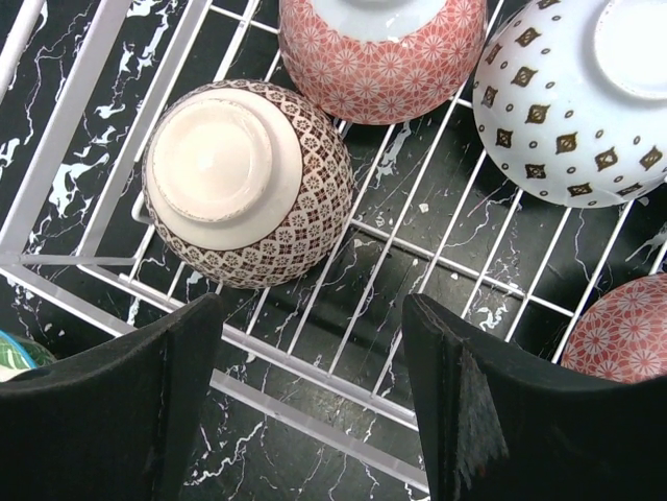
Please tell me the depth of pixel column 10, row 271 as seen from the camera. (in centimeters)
From where the picture was taken, pixel column 10, row 271 is about 18.2 cm away.

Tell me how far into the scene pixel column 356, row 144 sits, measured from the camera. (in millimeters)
Measured from the camera, pixel column 356, row 144 is 275 mm away.

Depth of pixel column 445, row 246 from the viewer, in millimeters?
The camera is separated from pixel column 445, row 246 by 267 mm.

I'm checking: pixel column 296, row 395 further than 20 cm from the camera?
Yes

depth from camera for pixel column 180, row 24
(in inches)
In this image, the depth of pixel column 180, row 24 is roughly 9.1 in.

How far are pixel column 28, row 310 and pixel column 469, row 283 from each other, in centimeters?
The direct distance between pixel column 28, row 310 and pixel column 469, row 283 works out to 31.6 cm.

